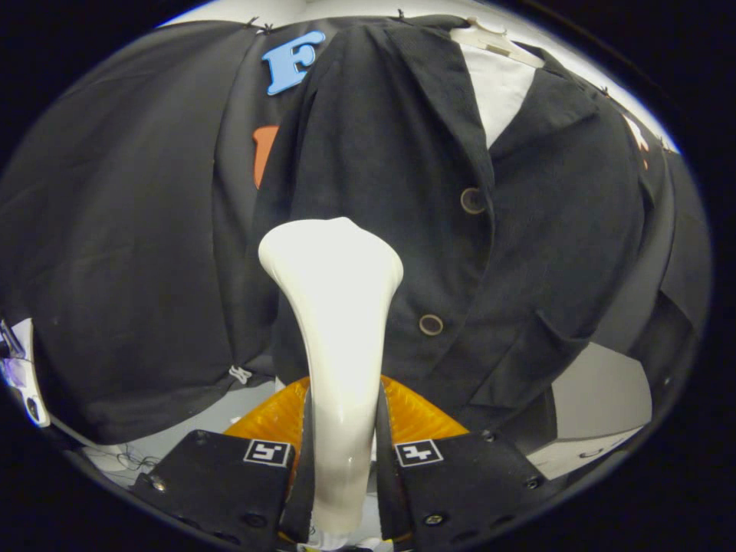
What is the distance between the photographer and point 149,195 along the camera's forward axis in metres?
0.461

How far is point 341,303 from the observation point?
128 millimetres

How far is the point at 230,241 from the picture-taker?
790 mm

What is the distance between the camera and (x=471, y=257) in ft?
0.609

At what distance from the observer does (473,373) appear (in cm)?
20.9

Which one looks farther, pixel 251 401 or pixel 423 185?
pixel 251 401

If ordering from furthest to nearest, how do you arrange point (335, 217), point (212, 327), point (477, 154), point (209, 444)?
1. point (212, 327)
2. point (335, 217)
3. point (477, 154)
4. point (209, 444)

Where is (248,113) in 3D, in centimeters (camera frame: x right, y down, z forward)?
(-39.2, -64.7, 58.7)

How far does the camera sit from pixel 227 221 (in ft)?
2.481

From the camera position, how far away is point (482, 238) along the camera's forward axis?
17.8 cm

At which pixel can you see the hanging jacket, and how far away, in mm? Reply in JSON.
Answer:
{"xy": [388, 192], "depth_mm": 192}

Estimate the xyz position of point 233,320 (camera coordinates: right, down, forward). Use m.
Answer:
(-0.600, 0.227, 0.975)

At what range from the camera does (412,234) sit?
7.79 inches

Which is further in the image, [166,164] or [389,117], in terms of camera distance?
[166,164]

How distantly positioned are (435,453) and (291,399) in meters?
0.076

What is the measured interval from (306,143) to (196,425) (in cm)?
147.1

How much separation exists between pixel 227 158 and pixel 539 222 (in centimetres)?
87.2

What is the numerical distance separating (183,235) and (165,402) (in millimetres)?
1000
